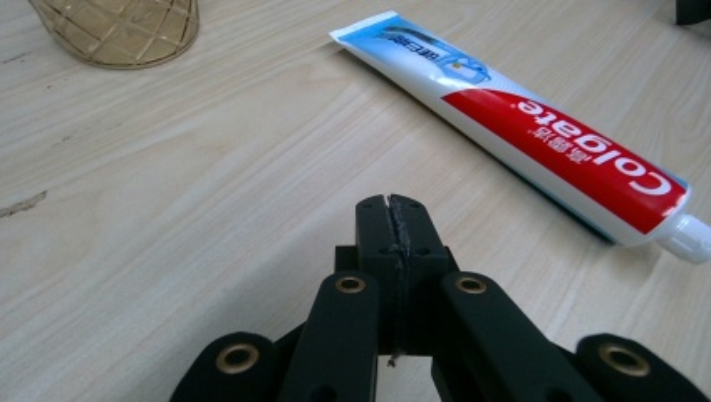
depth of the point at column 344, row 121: 7.4 in
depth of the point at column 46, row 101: 6.4 in
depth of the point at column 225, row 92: 7.2 in
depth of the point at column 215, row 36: 8.0 in
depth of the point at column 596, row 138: 6.4 in
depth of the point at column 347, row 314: 2.5 in
